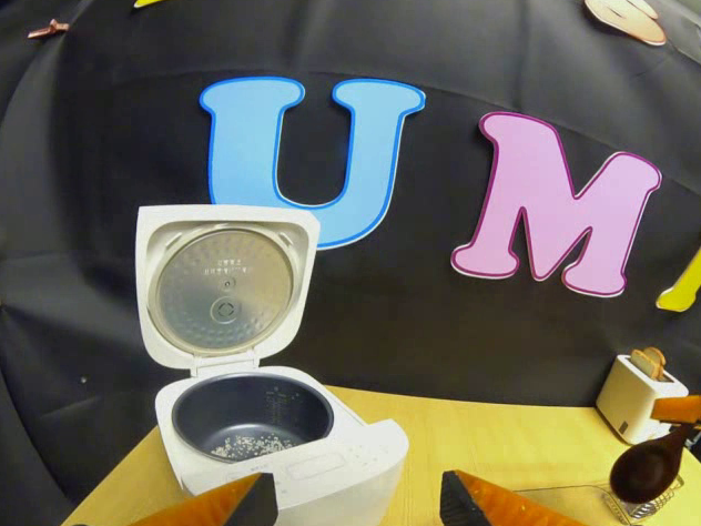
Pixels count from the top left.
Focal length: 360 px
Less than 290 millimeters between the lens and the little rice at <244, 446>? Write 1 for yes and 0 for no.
0
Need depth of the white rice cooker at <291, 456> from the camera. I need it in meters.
approximately 0.269 meters
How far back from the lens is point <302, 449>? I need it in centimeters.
approximately 28.0 centimeters
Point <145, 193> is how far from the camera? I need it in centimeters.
approximately 54.0 centimeters
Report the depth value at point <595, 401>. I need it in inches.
approximately 25.7 inches
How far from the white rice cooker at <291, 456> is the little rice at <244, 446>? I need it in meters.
approximately 0.219 meters
